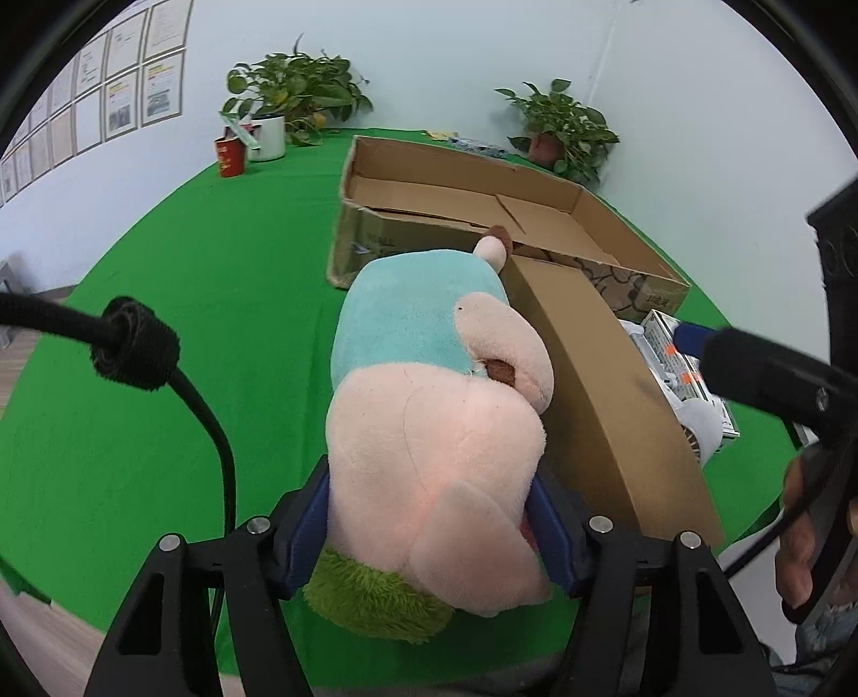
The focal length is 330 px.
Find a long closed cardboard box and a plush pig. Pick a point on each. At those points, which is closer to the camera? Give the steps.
Long closed cardboard box: at (600, 408), depth ≈ 17.2 cm
Plush pig: at (429, 419), depth ≈ 9.4 cm
Comparison: 9.4 < 17.2
Closer: plush pig
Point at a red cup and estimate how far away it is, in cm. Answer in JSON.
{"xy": [230, 155], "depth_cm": 49.7}
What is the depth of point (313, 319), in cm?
27.5
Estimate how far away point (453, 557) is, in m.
0.081
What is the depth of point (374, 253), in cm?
27.4
